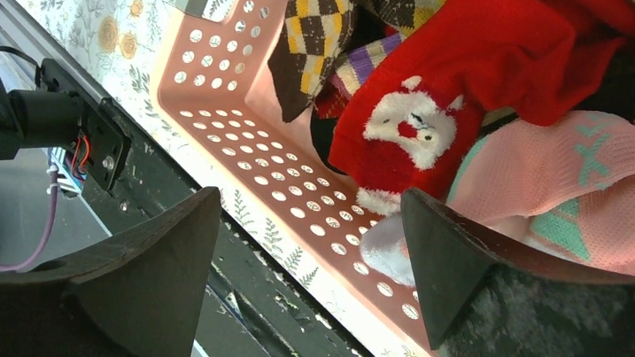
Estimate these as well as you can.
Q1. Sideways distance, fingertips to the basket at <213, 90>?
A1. 7.2 centimeters left

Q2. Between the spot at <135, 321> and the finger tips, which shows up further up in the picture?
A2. the finger tips

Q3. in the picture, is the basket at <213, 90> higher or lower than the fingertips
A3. higher

